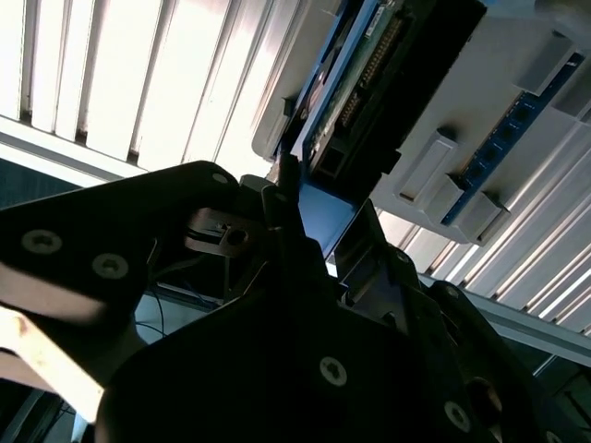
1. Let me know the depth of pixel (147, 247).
~8.0 cm
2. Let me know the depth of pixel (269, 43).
~24.1 cm
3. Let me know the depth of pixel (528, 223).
~31.2 cm
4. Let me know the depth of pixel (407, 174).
~27.7 cm
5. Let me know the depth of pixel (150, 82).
~25.3 cm
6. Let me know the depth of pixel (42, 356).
~6.2 cm
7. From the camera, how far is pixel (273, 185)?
~11.9 cm
